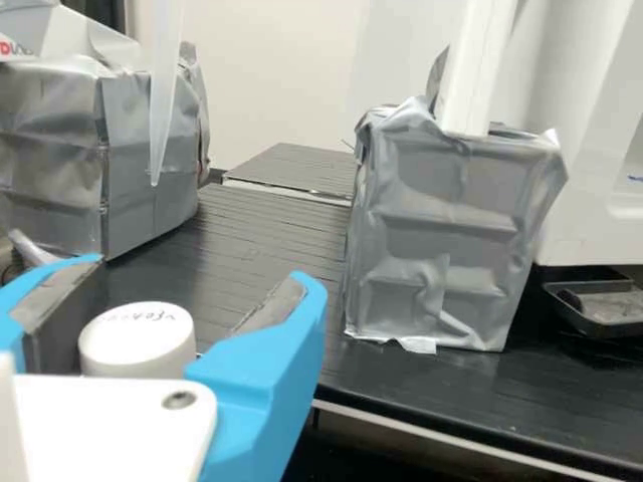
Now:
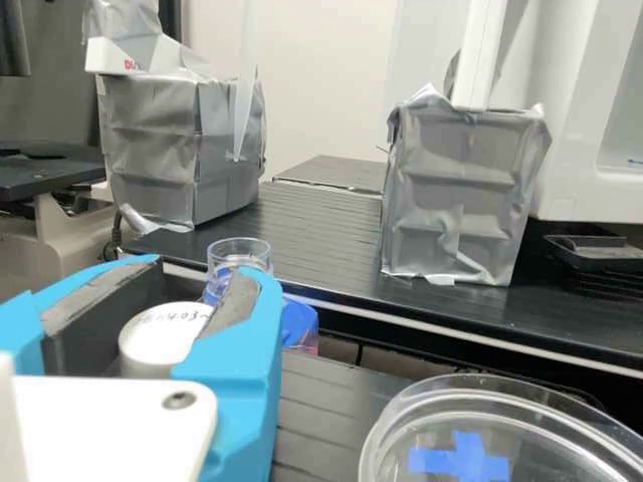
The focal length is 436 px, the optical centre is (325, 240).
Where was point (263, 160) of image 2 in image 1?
[206, 162]
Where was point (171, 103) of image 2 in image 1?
[64, 104]
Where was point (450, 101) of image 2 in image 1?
[439, 124]
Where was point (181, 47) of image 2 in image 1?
[89, 23]
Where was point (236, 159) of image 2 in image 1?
[154, 182]
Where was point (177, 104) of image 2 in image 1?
[72, 106]
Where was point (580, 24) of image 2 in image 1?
[606, 22]
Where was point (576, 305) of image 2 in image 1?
[585, 383]
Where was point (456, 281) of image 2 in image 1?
[438, 346]
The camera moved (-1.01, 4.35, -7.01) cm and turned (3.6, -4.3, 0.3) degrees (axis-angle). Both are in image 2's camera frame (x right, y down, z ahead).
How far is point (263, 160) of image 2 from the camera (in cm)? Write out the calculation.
Match in image 1: (206, 162)
Lens distortion: small
With the camera's turn undone = (206, 162) rotated by (-3.6, 4.3, -0.3) degrees = (241, 192)
Parallax in y = 192 - 160 = 32 px
Pixels from centre = 192 - 240 = -48 px
Depth = (focal length × move down - pixels from centre × move ahead) / parallax = (436 × 4.35 - (-48) × (-7.01)) / 32 = (1896.6 - 336.48) / 32 = 1560.12 / 32 = 48.8 cm
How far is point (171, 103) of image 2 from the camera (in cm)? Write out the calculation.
Match in image 1: (64, 104)
Lens distortion: small
With the camera's turn undone = (64, 104) rotated by (-3.6, 4.3, -0.3) degrees = (110, 140)
Parallax in x = 110 - 171 = -61 px
Pixels from centre = 110 - 325 = -215 px
Depth = (focal length × move right - pixels from centre × move ahead) / parallax = (436 × (-1.01) - (-215) × (-7.01)) / (-61) = (-440.36 - 1507.15) / (-61) = -1947.51 / (-61) = 31.9 cm
